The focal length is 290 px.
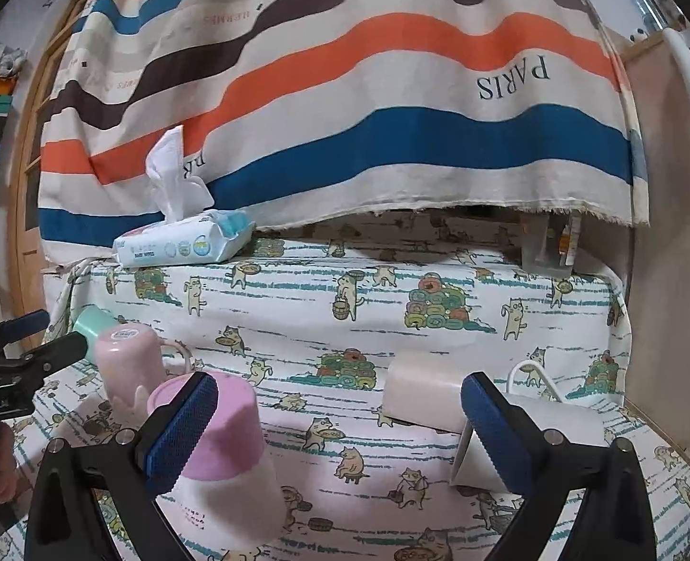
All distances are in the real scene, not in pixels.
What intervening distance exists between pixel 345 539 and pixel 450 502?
3.33 inches

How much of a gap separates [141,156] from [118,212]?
0.365 ft

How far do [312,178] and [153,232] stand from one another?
0.774 ft

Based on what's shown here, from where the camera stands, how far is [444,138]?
27.8cm

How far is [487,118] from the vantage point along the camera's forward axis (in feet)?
0.98

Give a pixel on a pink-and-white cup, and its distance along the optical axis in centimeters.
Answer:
[227, 458], 11.7 centimeters

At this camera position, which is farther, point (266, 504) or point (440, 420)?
point (440, 420)

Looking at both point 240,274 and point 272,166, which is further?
point 272,166

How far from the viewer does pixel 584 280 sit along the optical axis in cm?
29.1

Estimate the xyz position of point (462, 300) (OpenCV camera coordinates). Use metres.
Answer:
(0.131, 0.022, 0.309)

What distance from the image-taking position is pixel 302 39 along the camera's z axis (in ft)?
0.99

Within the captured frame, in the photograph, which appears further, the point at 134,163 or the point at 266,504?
the point at 134,163

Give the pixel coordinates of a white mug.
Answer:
(484,463)

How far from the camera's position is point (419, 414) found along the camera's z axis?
0.26 meters

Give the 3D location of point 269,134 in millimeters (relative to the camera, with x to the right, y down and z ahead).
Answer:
(-102, -202, 359)

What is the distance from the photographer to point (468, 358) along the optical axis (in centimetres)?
31.4

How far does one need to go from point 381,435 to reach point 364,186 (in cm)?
25.8

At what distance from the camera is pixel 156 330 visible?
36.5cm

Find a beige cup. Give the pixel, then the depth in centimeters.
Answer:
[420,396], 25.7 centimeters

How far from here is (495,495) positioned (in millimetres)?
161
